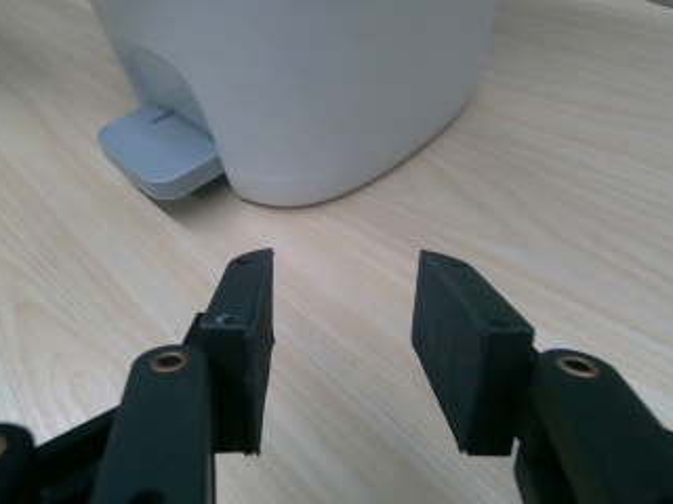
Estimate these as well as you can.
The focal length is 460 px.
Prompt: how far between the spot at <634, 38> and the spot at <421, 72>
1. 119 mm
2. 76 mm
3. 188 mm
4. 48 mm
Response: 3. 188 mm

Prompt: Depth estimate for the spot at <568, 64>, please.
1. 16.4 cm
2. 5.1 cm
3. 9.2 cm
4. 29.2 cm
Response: 4. 29.2 cm

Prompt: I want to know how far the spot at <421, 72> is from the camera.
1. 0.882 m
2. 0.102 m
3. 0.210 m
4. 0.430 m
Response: 3. 0.210 m

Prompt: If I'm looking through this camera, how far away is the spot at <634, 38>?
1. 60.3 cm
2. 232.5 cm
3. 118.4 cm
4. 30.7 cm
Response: 4. 30.7 cm

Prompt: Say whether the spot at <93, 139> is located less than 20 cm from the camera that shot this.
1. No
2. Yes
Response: 1. No

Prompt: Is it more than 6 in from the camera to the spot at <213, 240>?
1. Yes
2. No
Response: 1. Yes

